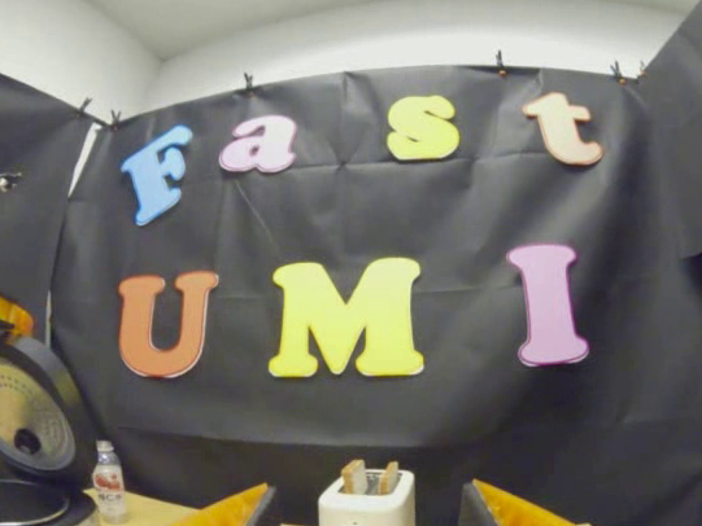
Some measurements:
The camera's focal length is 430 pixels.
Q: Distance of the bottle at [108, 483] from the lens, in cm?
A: 58.3 centimeters
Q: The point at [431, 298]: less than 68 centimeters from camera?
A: Nope
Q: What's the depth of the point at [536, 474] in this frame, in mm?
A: 728 millimeters
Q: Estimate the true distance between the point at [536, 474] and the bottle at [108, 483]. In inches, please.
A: 34.9 inches
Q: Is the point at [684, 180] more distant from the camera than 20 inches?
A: Yep
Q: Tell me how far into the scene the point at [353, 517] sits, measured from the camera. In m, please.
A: 0.449 meters
